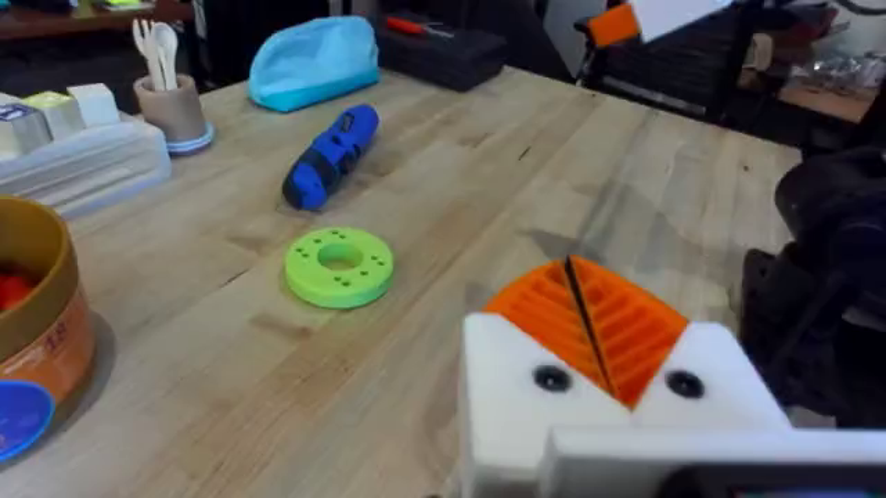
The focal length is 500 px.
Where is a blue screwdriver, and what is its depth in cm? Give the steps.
Position in the image: (332, 152)
Opposite edges: (313, 141), (351, 171)
Span in pixels = √((351 − 313)² + (171 − 141)²) = 48 px
True span ≈ 5.1 cm
Distance = focal length × true span ÷ span in pixels = 500 × 5.1 ÷ 48 = 53.1 cm
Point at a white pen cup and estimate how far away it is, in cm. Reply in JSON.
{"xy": [175, 103], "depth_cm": 52.5}
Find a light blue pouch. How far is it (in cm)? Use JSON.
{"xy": [317, 62], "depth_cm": 69.5}
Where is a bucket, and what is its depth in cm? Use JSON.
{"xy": [33, 325], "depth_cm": 24.6}
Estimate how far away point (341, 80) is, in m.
0.724
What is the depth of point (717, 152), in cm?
75.0
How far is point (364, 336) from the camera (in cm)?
37.6
